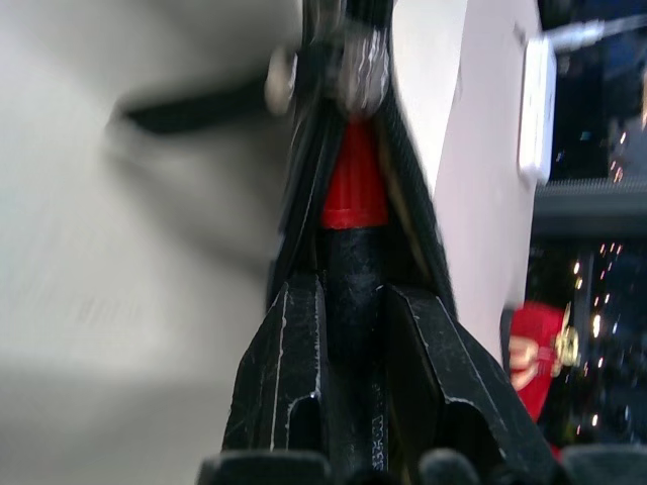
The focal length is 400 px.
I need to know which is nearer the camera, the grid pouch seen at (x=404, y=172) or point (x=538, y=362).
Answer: grid pouch seen at (x=404, y=172)
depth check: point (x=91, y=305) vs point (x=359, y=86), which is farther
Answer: point (x=91, y=305)
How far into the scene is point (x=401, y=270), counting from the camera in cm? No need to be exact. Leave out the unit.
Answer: 9
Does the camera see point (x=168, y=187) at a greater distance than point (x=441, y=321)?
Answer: Yes.
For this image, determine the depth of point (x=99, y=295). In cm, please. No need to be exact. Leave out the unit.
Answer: 12
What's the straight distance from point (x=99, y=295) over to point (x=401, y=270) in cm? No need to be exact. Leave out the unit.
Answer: 9
